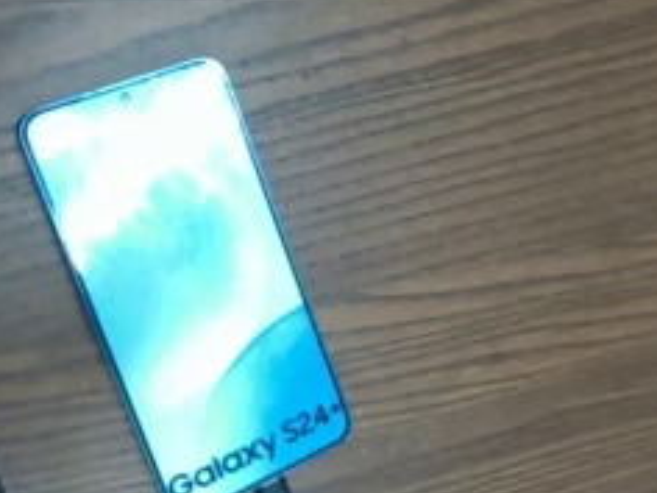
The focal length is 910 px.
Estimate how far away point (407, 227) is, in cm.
38.0
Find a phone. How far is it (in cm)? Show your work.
Position in the image: (140, 151)
Edges: (114, 83), (263, 480)
Size in pixels = sqrt((263 - 114)^2 + (480 - 83)^2) = 424 px
Physical size: about 15.6 cm
Depth = focal length * physical size / size in pixels = 910 * 15.6 / 424 = 33.5 cm
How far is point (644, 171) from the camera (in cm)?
43.8
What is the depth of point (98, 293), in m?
0.318
